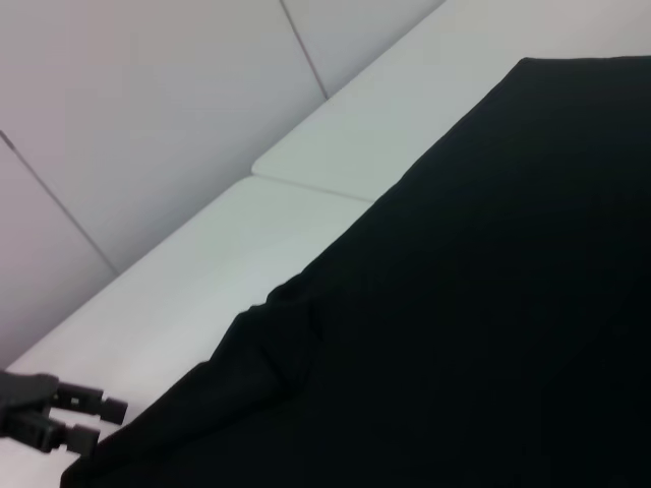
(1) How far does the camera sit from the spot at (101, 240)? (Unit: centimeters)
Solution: About 80.4 cm
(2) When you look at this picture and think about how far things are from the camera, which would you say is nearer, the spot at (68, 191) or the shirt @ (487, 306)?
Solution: The shirt @ (487, 306)
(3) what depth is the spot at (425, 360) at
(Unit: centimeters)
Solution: About 43.3 cm
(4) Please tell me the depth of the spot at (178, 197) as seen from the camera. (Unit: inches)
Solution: About 33.1 in
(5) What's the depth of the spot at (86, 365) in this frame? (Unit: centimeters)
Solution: About 63.6 cm
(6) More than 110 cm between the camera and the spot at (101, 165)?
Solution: Nope
